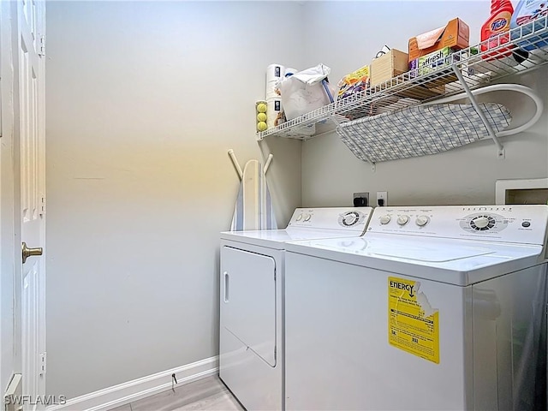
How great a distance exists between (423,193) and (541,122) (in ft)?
1.89

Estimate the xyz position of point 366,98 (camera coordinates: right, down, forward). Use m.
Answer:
(0.45, -0.53, 1.52)

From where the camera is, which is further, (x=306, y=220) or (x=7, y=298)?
(x=306, y=220)

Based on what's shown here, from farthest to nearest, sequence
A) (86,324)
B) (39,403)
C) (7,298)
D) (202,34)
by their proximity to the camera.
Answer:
(202,34) > (86,324) > (39,403) > (7,298)

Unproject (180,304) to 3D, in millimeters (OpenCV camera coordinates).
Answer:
(-607, 640, 2018)

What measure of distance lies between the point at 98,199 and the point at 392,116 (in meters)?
1.66

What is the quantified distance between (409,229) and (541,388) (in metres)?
0.73

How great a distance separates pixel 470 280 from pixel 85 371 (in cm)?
195

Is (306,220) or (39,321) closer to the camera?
(39,321)

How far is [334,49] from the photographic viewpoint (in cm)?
231

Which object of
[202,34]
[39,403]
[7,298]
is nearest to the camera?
[7,298]

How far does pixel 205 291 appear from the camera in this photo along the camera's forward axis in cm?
211

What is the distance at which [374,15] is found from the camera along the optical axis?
199 centimetres

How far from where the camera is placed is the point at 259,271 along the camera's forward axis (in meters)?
1.59

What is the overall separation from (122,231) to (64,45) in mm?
1060

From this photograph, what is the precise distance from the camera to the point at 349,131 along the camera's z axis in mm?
1841

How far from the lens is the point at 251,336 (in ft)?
5.45

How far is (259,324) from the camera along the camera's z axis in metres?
1.58

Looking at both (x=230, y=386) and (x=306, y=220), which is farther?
(x=306, y=220)

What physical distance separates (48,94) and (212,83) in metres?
0.97

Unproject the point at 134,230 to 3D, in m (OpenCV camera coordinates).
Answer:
(-0.84, 0.15, 1.88)

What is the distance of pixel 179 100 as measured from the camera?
2.04 metres

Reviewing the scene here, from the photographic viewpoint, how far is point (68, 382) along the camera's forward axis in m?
1.68
